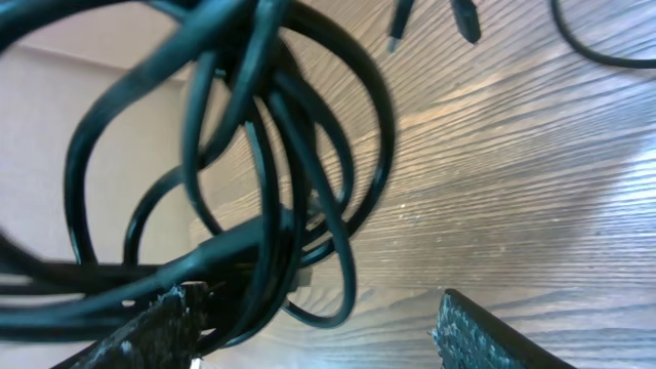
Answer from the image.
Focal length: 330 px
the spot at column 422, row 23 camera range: 30.7 cm
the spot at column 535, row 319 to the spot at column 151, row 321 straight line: 25.6 cm
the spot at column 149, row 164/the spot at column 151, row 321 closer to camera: the spot at column 151, row 321
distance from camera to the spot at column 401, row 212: 32.7 cm
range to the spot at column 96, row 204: 78.6 cm
